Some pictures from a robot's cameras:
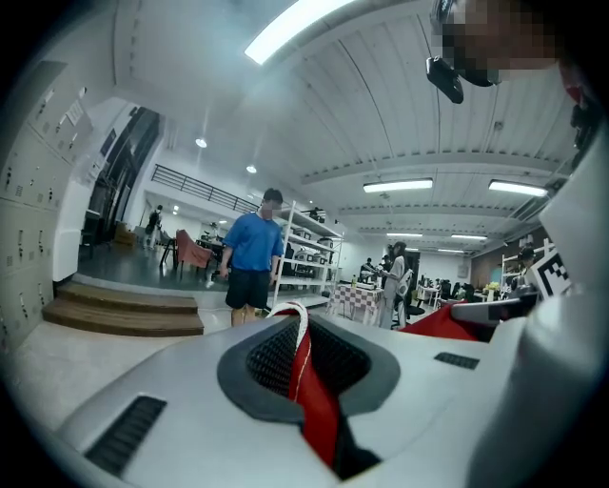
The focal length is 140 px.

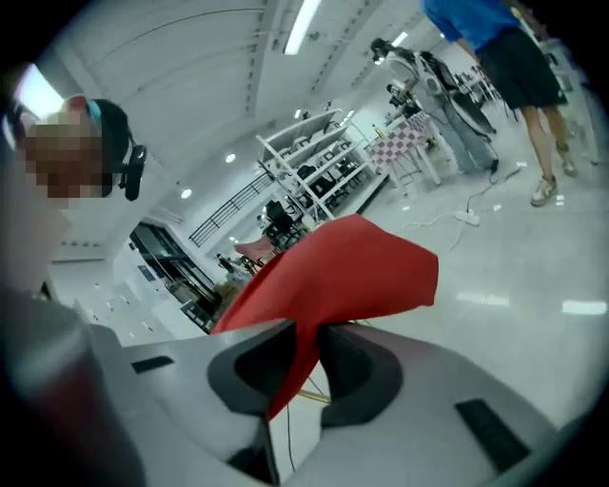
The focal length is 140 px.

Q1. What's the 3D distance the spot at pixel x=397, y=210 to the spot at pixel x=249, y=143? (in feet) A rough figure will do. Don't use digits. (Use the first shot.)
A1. Thirteen feet.

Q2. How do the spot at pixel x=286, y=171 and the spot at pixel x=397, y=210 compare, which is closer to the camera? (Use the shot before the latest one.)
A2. The spot at pixel x=286, y=171.

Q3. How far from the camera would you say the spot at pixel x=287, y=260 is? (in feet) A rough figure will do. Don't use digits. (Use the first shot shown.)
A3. Eight feet.

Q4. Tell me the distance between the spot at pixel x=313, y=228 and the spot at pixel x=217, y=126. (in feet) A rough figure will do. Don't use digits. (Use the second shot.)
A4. Eight feet.

